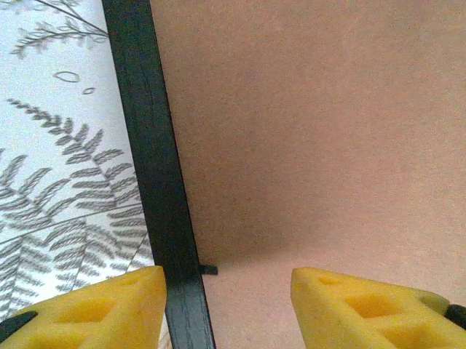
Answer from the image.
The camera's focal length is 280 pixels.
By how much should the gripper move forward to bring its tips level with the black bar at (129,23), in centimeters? 4.9 centimeters from the fingertips.
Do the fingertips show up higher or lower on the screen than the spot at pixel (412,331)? In the picture, the fingertips appear higher than the spot at pixel (412,331).
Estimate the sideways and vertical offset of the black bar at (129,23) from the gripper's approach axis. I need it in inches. Move the gripper 1.6 inches to the left and 3.0 inches up.
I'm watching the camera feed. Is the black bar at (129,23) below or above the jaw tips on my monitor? The black bar at (129,23) appears above the jaw tips in the picture.
